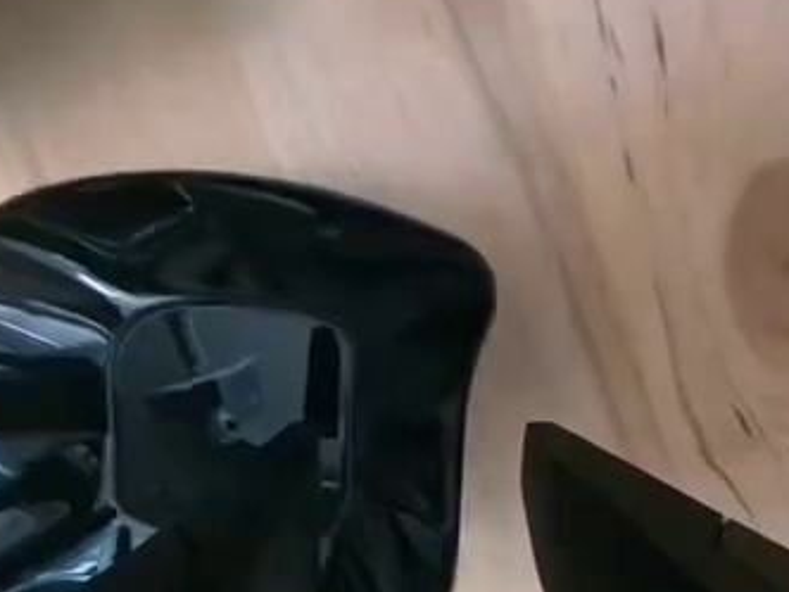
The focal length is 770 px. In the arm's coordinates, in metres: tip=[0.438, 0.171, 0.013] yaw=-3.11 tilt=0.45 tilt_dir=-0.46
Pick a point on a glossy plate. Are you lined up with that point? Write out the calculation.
Glossy plate: at (188, 450)
Where the gripper would land: (433, 451)
Error right in the image ≈ -0.028 m
Error up in the image ≈ 0.003 m
Image right, in the arm's axes = (cos(yaw), sin(yaw)) = (cos(-3.11), sin(-3.11)) = (-1.000, -0.032)
Image up, in the arm's axes = (-sin(yaw), cos(yaw)) = (0.032, -1.000)
Move = error right * image right + error up * image up = -0.028 * (-1.000, -0.032) + 0.003 * (0.032, -1.000) = (0.028, -0.002) m
Goal = tip + move = (0.438, 0.171) + (0.028, -0.002) = (0.466, 0.169) m
Length of the move = sqrt(0.028^2 + (-0.002)^2) = 0.028 m
Lined up (within 0.02 m)? 0.028 >= 0.02, so no
